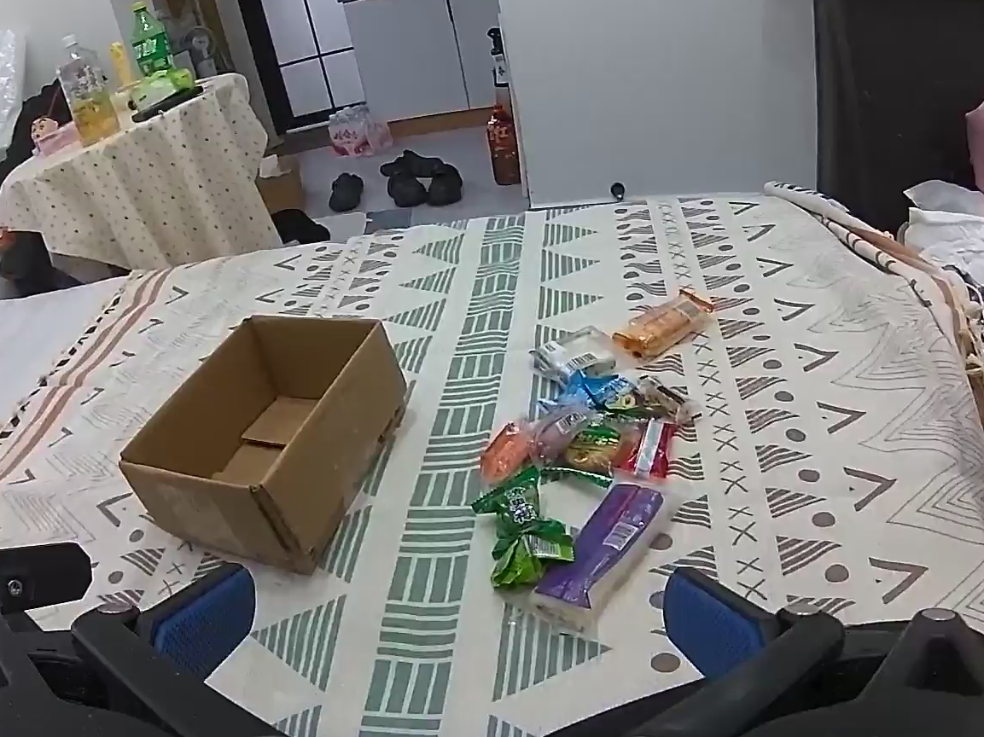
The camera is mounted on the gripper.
Should the robot plan a narrower path for the cardboard box at (214, 449) than for the purple packet at (574, 591)?
No.
Claim one: the purple packet at (574, 591) is bigger than the cardboard box at (214, 449). Claim two: the cardboard box at (214, 449) is bigger than the purple packet at (574, 591). Which claim is true, claim two or claim one?
Claim two.
